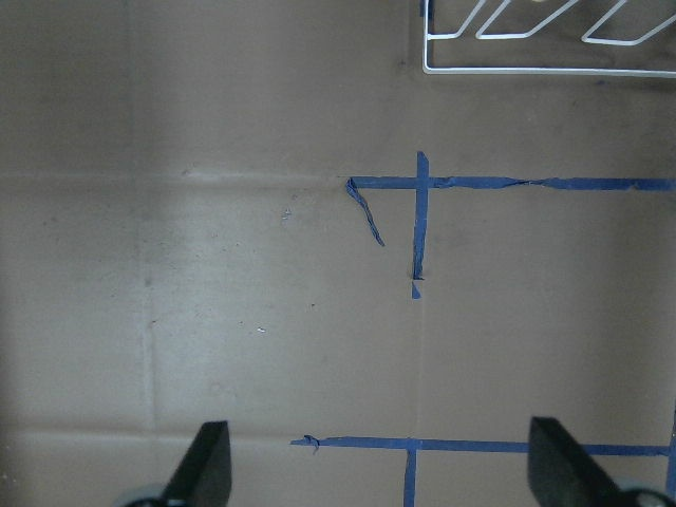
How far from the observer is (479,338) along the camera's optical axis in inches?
17.43

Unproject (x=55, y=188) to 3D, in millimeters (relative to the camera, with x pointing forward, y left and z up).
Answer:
(441, 256, 59)

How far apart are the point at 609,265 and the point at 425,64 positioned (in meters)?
0.24

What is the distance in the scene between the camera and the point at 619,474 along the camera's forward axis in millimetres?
454

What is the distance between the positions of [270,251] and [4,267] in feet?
0.82

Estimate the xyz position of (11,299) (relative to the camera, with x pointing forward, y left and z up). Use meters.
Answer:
(0.458, 0.308, -0.043)

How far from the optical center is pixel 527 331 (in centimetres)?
44.0

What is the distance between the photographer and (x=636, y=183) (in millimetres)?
417

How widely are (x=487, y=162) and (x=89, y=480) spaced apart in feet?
1.58

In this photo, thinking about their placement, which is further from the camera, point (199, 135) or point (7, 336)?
point (7, 336)

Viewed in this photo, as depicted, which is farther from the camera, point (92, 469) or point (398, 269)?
point (92, 469)

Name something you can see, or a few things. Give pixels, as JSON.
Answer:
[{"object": "white wire rack", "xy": [528, 71]}]

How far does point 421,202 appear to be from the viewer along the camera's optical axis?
0.43 m

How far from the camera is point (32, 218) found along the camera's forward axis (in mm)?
446

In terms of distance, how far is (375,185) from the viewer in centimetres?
42.8

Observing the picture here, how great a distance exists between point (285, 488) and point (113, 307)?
236 mm

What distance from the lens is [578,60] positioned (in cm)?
40.5

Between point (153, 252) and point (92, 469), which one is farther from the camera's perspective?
point (92, 469)
